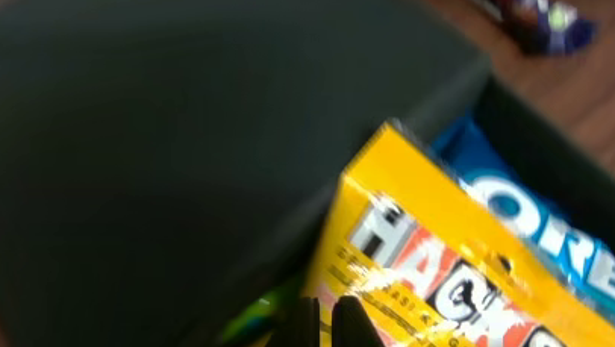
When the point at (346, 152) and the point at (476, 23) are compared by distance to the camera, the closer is the point at (346, 152).
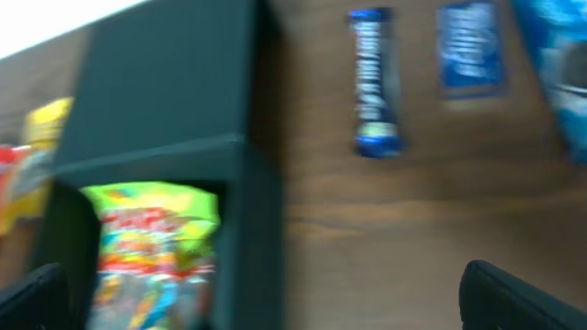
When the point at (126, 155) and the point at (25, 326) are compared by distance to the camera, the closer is the point at (25, 326).
